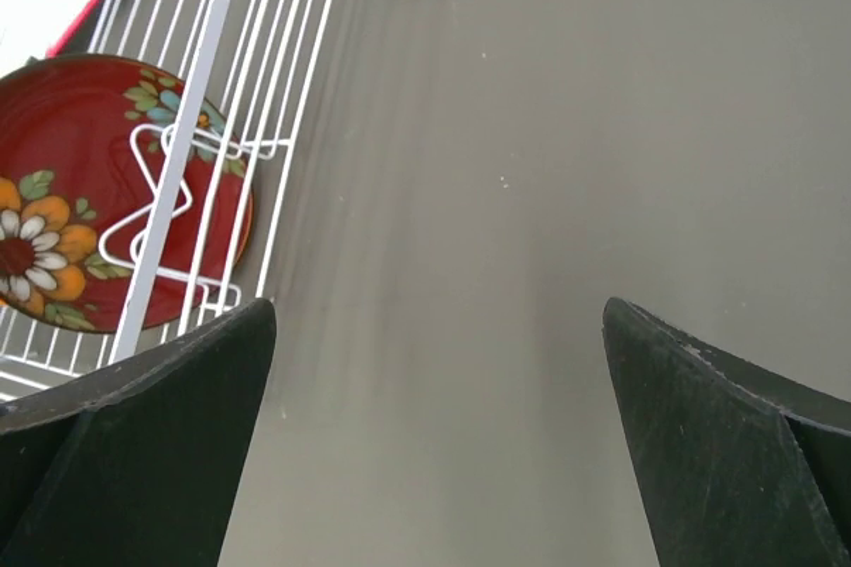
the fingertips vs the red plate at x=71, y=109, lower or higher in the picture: lower
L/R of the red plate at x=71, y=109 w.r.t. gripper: left
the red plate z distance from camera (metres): 0.302
